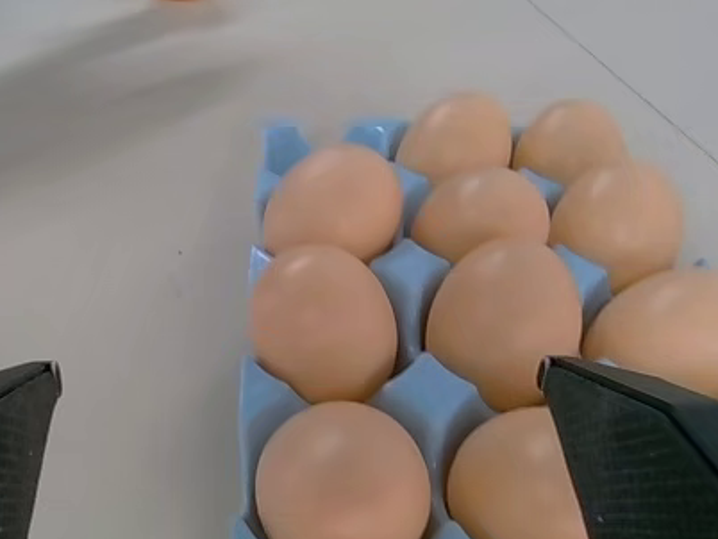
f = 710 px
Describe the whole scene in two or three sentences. A blue egg tray holding several brown eggs sits on a pale, flat surface. A few of the tray's spaces are empty, and there is a thin dark line across the surface at the upper right. The dark fingers of a gripper reach in from the lower left and right edges.
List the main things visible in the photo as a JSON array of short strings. ["brown eggs", "blue egg tray", "pale flat surface", "dark gripper fingers"]
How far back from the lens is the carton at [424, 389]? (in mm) 174
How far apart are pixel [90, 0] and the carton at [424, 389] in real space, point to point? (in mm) 364
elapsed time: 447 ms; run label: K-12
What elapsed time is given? 447 ms
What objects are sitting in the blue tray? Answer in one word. Eggs
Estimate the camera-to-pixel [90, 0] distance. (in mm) 425
